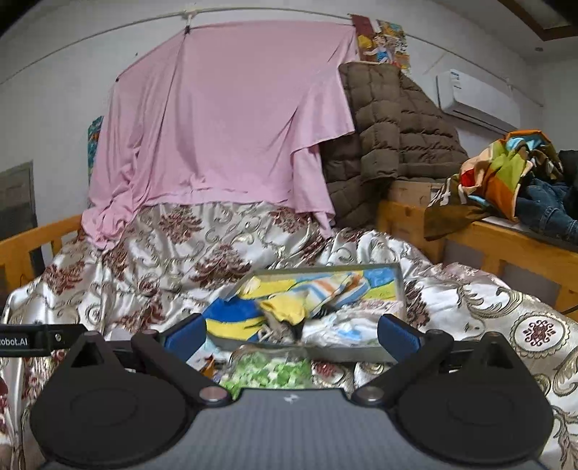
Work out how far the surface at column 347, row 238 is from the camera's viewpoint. 31.9 inches or so.
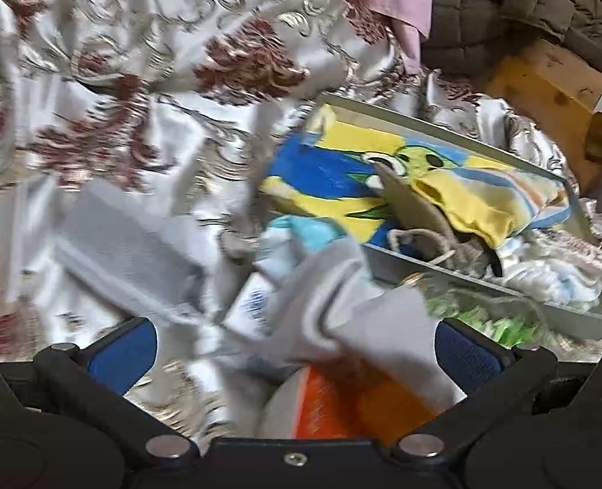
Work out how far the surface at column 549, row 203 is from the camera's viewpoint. 15.2 inches or so.
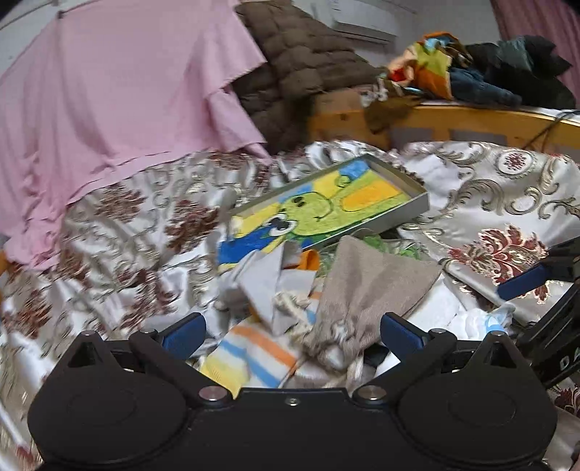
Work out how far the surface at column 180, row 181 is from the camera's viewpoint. 27.6 inches or so.
